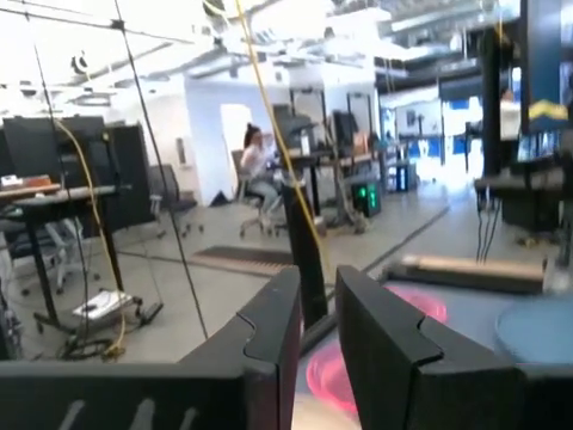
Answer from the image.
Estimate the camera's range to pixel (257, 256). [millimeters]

The camera is 4327mm from pixel (257, 256).

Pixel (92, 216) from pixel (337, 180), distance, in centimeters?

Roughly 326.5cm.

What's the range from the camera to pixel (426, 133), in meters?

The depth is 5.832m.

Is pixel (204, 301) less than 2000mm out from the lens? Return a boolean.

false

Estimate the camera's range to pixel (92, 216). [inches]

Pixel (92, 216) sits about 108.5in away.

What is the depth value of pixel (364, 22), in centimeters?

550.5cm, roughly.

